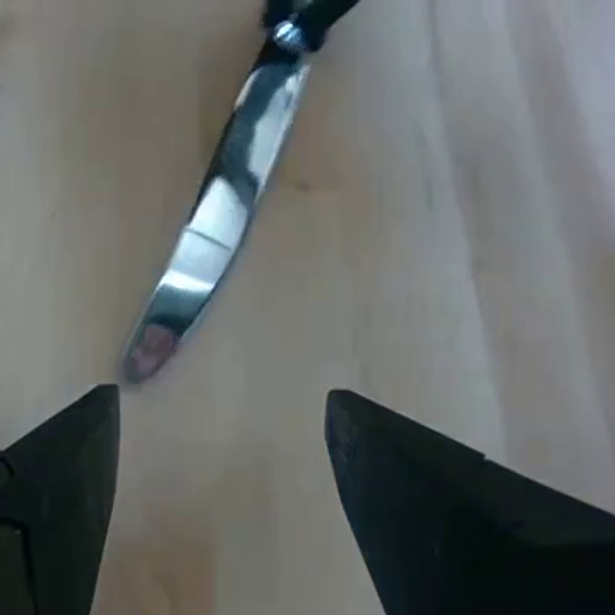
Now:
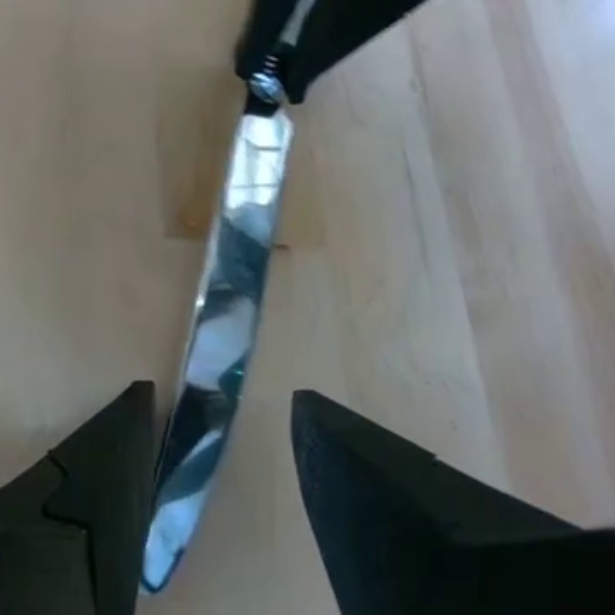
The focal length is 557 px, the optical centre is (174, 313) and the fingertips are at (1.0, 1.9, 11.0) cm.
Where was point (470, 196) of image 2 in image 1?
[480, 167]
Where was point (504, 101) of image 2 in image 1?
[519, 89]
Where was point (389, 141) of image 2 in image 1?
[406, 109]
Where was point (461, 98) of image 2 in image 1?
[477, 82]
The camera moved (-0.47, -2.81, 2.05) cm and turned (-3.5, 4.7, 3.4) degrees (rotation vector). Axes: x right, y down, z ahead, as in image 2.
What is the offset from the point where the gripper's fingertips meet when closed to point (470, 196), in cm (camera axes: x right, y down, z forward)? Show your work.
Match in image 1: (480, 167)
Lens distortion: small
With the camera's turn undone = (480, 167) rotated by (3.5, -4.7, -3.4) degrees = (418, 120)
Shift in y = 120 − 196 = -76 px
Pixels from centre = 120 − 313 = -193 px
Depth = (focal length × move down − pixels from centre × move ahead) ÷ shift = (557 × (-2.81) − (-193) × 2.05) ÷ (-76) = (-1565.17 − (-395.65)) ÷ (-76) = -1169.52 ÷ (-76) = 15.4 cm
Right of the camera = (x − centre x) × depth ÷ focal length = (470 − 174) × 15.4 ÷ 557 = 8.2 cm
Down from the camera = (y − centre y) × depth ÷ focal length = (196 − 313) × 15.4 ÷ 557 = -3.2 cm
Offset = (right, down, depth) − fingertips = (8.2, -3.2, 15.4) − (1.0, 1.9, 11.0) = (7.2, -5.1, 4.4) cm
Would the fingertips close on that exact spot? no
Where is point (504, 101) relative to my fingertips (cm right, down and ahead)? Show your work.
Match in image 1: (519, 89)
Lens distortion: small
With the camera's turn undone = (519, 89) rotated by (3.5, -4.7, -3.4) degrees = (453, 41)
Shift in y = 41 − 101 = -60 px
Pixels from centre = 41 − 313 = -272 px
Depth = (focal length × move down − pixels from centre × move ahead) ÷ shift = (557 × (-2.81) − (-272) × 2.05) ÷ (-60) = (-1565.17 − (-557.6)) ÷ (-60) = -1007.57 ÷ (-60) = 16.8 cm
Right of the camera ≈ 10.1 cm
Down from the camera ≈ -6.5 cm
Offset = (right, down, depth) − fingertips = (10.1, -6.5, 16.8) − (1.0, 1.9, 11.0) = (9.1, -8.4, 5.8) cm
Would the fingertips close on that exact spot? no
